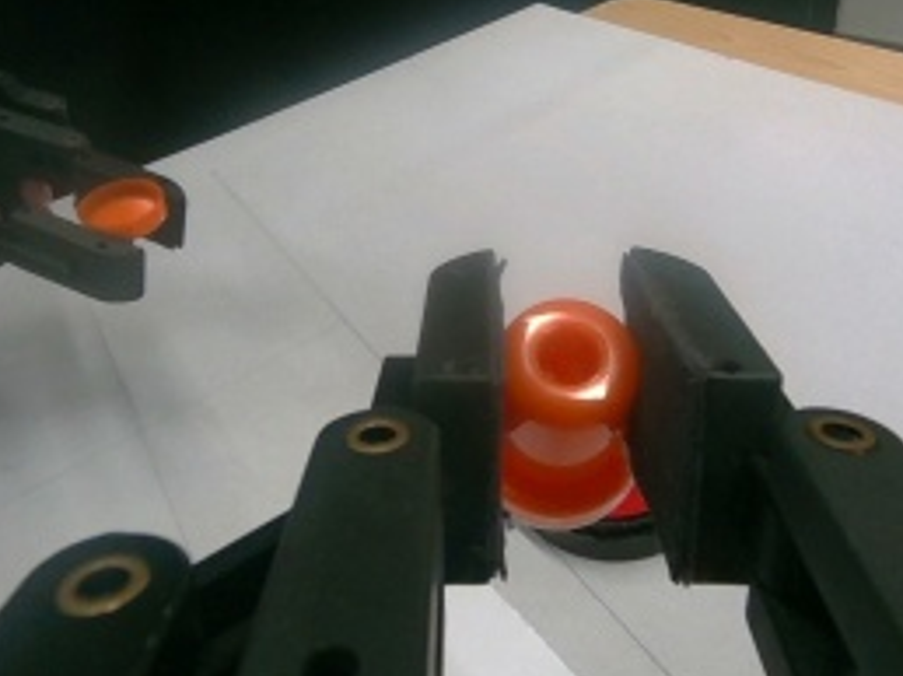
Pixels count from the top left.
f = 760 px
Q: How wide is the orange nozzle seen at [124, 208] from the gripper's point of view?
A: ~2.7 cm
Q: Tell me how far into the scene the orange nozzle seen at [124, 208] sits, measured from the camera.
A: ~24.5 cm
